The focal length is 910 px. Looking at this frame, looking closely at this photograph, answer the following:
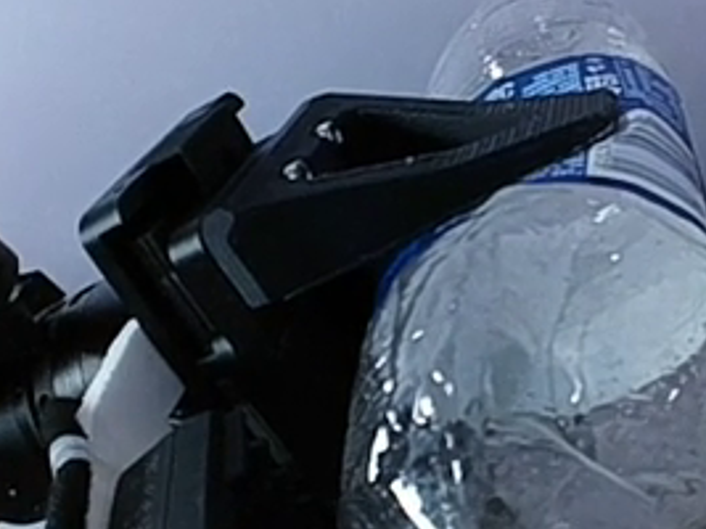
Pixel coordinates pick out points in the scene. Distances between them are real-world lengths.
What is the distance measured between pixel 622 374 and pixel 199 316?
0.09 metres

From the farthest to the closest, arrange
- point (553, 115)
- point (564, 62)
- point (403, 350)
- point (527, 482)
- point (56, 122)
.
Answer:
point (56, 122)
point (564, 62)
point (553, 115)
point (403, 350)
point (527, 482)

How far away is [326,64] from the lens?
1.960 feet

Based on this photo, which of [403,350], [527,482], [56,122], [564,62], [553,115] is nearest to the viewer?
[527,482]

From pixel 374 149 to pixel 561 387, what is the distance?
10.1cm

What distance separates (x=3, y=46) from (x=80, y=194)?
11.2 centimetres

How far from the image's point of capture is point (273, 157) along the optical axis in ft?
0.64

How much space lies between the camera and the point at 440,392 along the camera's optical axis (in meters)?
0.12

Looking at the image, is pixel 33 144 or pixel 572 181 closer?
pixel 572 181

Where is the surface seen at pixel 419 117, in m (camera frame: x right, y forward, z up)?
(0.014, 0.196, 0.032)

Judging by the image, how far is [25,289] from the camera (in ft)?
0.79

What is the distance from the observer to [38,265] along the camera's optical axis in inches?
23.81

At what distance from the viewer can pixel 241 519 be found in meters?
0.14

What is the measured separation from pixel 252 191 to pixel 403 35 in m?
0.45

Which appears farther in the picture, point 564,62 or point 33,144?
point 33,144

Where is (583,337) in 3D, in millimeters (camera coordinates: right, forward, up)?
(31, 120, -10)

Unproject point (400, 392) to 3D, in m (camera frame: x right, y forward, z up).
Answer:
(0.006, 0.124, -0.018)

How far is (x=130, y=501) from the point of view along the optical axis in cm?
14.2

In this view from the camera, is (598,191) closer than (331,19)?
Yes

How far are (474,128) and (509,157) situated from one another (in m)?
0.02

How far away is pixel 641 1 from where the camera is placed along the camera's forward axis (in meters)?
0.62

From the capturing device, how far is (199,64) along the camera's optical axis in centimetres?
58.2

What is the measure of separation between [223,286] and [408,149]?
0.176 feet
